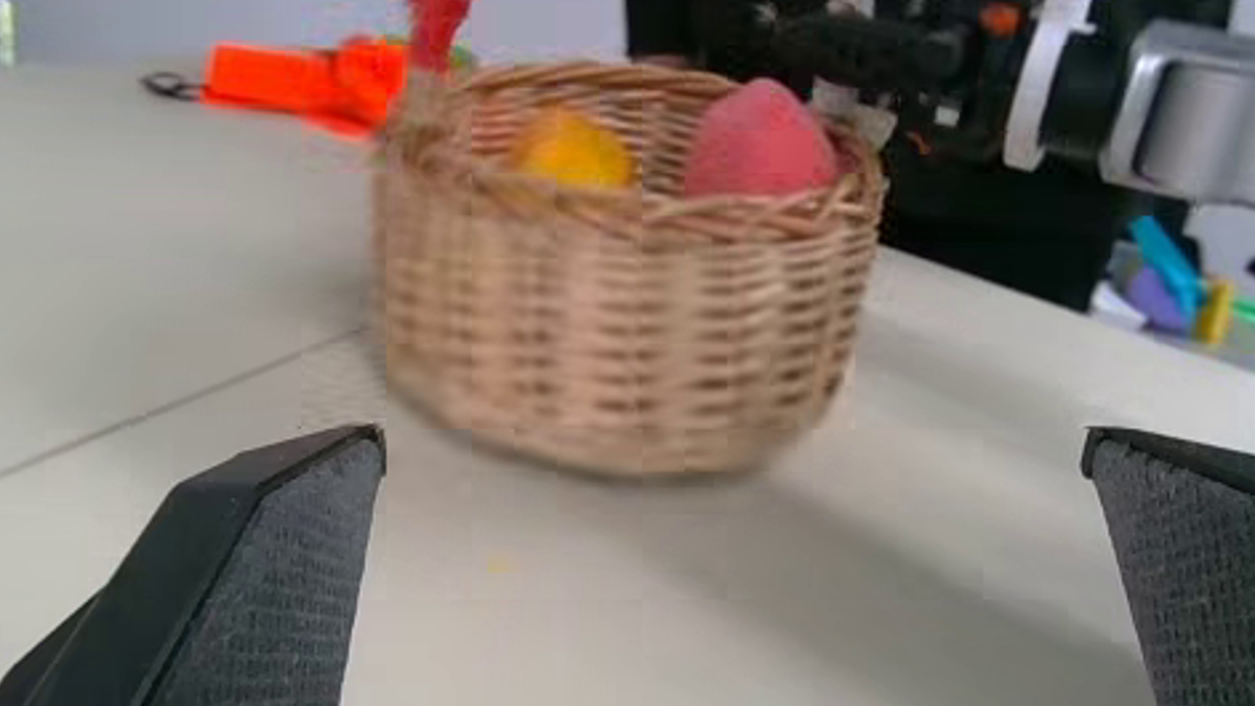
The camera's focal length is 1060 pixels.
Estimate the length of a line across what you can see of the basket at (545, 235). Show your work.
Real size ≈ 18.0 cm
Edges: (374, 190), (856, 318)
Size in pixels = √((856 − 374)² + (318 − 190)²) = 499 px
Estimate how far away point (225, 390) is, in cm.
38.6
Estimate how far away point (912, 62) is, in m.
0.395
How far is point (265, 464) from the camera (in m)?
0.083
